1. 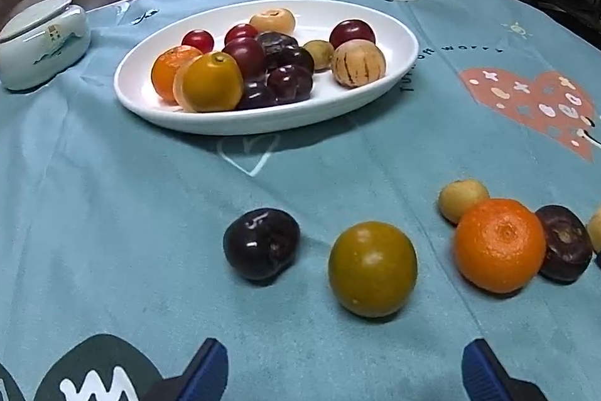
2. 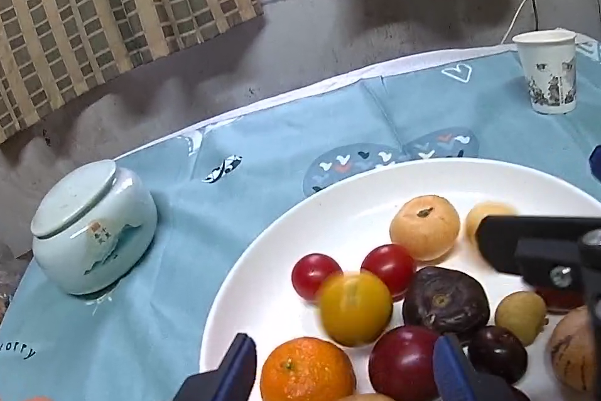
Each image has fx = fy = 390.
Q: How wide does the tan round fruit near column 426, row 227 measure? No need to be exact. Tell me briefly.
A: Roughly 41 mm.
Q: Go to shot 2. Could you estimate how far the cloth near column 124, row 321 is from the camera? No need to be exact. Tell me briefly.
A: Maybe 263 mm.
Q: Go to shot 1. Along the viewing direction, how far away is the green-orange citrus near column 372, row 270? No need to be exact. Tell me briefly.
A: Roughly 147 mm from the viewpoint.
